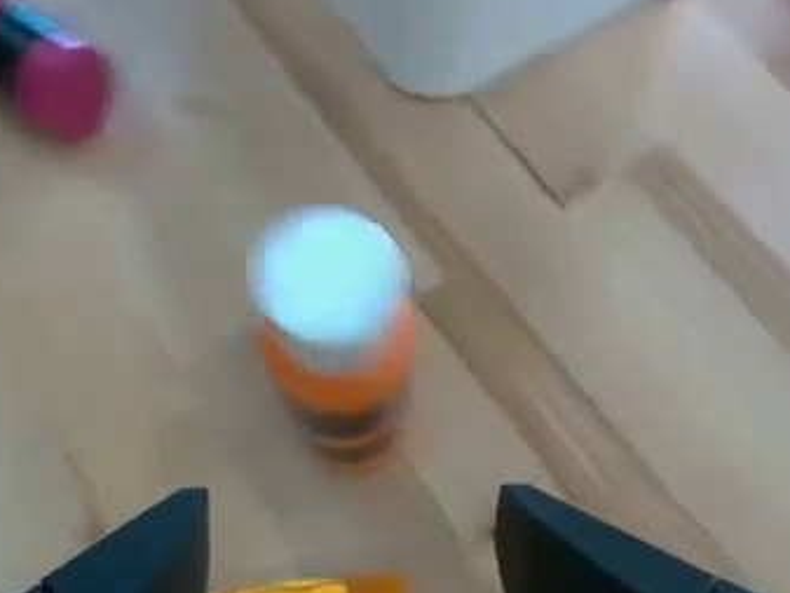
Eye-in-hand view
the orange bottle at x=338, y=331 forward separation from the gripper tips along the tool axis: 4 cm.
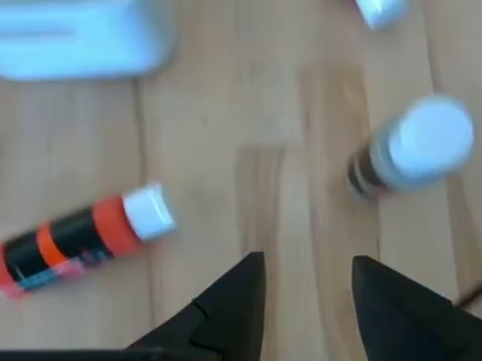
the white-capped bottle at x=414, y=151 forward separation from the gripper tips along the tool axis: 5 cm.
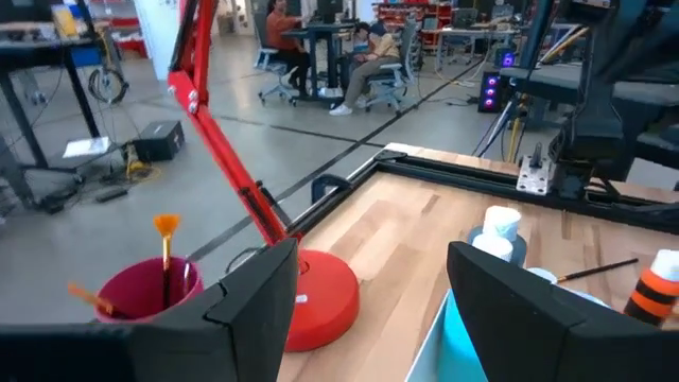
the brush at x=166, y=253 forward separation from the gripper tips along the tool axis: 17 cm.
